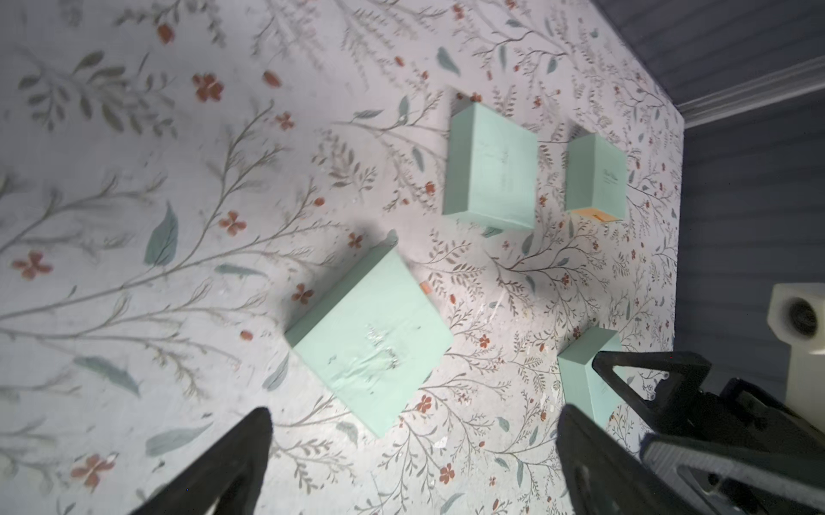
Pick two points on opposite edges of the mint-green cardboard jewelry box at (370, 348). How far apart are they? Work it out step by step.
Physical size ≈ 9.0 cm
Edge pixels: (329, 388), (425, 296)
Apparent size = √((425 − 329)² + (388 − 296)²) = 133 px
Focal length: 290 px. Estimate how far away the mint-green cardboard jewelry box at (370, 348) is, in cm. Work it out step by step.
Distance = focal length × physical size ÷ apparent size = 290 × 9.0 ÷ 133 = 19.6 cm
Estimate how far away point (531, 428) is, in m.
0.349
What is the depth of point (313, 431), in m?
0.214
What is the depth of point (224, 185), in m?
0.185
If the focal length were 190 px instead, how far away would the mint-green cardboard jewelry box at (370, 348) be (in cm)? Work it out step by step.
Distance = focal length × physical size ÷ apparent size = 190 × 9.0 ÷ 133 = 12.9 cm
